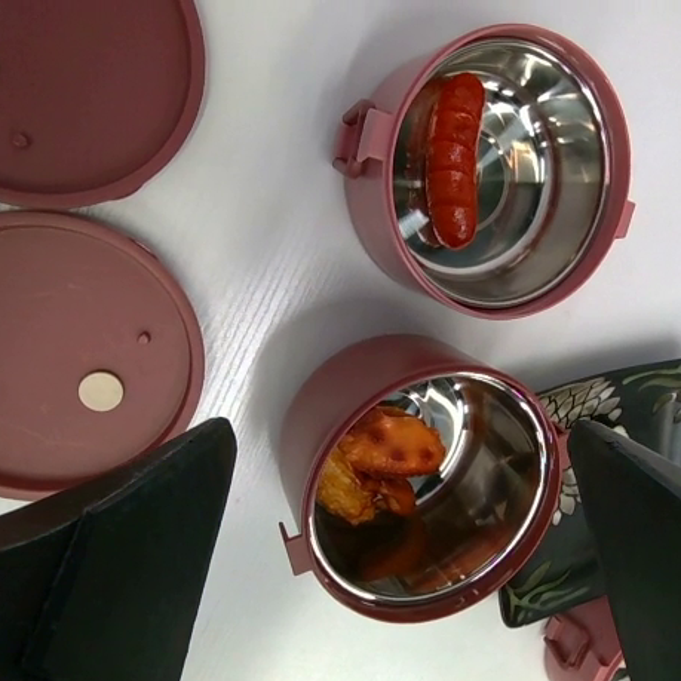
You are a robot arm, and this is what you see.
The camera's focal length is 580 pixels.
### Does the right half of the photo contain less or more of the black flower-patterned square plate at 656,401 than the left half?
more

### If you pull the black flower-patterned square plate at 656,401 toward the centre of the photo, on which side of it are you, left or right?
left

